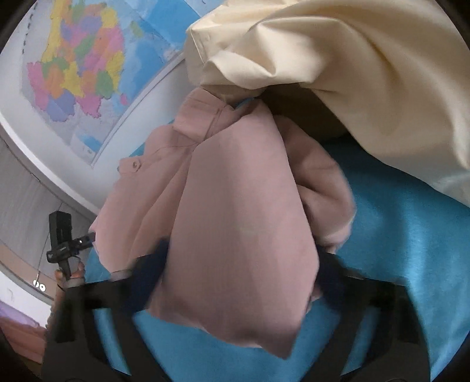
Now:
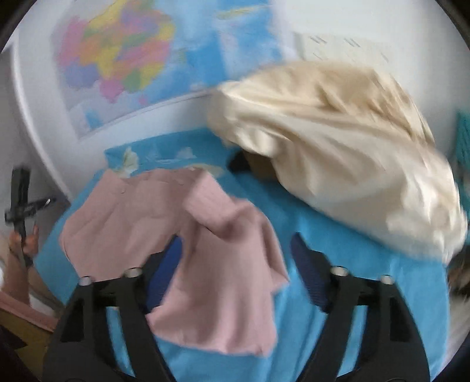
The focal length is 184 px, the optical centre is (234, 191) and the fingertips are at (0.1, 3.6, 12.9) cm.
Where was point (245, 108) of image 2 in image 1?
[228, 32]
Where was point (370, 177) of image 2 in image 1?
out of view
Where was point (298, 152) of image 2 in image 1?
[375, 50]
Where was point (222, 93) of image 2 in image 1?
[190, 30]
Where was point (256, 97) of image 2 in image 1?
[235, 17]
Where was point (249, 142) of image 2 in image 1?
[243, 63]
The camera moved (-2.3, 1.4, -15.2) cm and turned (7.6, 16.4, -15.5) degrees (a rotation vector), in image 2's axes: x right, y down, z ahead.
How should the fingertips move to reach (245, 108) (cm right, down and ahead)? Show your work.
Match in image 1: (228, 32)
Lens distortion: too large to triangulate
Depth ≈ 29.0 cm
Right of the camera ≈ 1.8 cm
Down from the camera ≈ -14.1 cm
Offset = (right, down, depth) − fingertips = (1.8, -14.1, 29.0) − (0.1, 3.6, 12.9) = (1.7, -17.7, 16.1) cm
Between the fingers? no
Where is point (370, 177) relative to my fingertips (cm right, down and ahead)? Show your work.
Match in image 1: out of view, so can't triangulate
Depth ≈ 13.9 cm
Right of the camera ≈ 12.9 cm
Down from the camera ≈ -1.3 cm
Offset = (right, down, depth) − fingertips = (12.9, -1.3, 13.9) − (0.1, 3.6, 12.9) = (12.8, -4.9, 1.0) cm
Between the fingers? no
